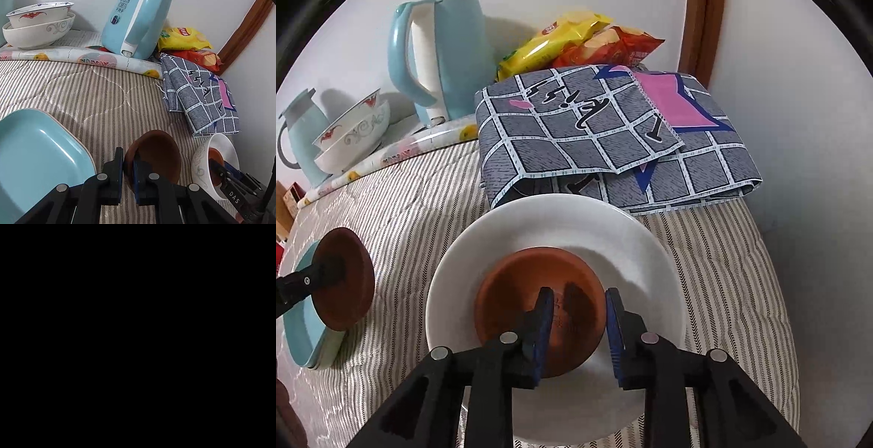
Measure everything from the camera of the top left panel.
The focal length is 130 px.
1. From where this photo was taken, how far away is the teal plate at (29, 161)? Measure in cm.
10.7 centimetres
2. Which is farther from the spot the photo was taken from, the brown saucer at (156, 157) or the kettle at (139, 15)?
the kettle
3. Please report the distance between the lens and the striped cloth at (86, 89). Measure in cm.
21.5 centimetres
4. How far away from the viewer does the spot at pixel (23, 118) sit? Measure in cm.
11.6 centimetres
5. The spot at pixel (44, 177) vs the spot at pixel (200, 55), which is nearer the lens?
the spot at pixel (44, 177)
6. Of the spot at pixel (150, 57) and the spot at pixel (40, 148), is the latter farther from the camera?
no
7. Distance from camera to the spot at pixel (37, 178): does it exceed 5 centimetres?
yes
